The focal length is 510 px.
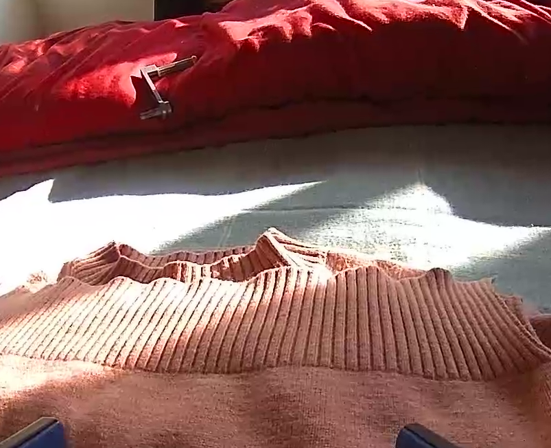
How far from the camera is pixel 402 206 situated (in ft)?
1.332

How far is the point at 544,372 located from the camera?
210 millimetres

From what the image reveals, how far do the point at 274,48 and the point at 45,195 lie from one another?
31.3 centimetres

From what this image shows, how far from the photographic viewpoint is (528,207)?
39.6 centimetres

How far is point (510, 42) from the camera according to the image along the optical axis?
49.9cm

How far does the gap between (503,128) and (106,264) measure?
17.59 inches

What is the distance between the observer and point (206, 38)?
0.737 m

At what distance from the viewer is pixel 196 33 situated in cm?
81.9

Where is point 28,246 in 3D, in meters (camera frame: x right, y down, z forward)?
(-0.238, 0.016, 0.455)

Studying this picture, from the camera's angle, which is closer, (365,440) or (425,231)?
(365,440)

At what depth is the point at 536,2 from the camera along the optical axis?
2.150 ft

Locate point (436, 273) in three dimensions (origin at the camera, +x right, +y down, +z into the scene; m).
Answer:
(0.096, 0.027, 0.294)

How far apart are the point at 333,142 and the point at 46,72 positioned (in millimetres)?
490

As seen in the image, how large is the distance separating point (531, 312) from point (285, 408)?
16.2cm

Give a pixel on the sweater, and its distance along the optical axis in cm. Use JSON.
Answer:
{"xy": [252, 385], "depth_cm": 23.2}

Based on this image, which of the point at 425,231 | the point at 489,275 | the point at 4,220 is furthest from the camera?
the point at 4,220

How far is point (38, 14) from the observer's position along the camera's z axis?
2.181 m

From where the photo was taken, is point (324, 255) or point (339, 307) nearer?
point (339, 307)
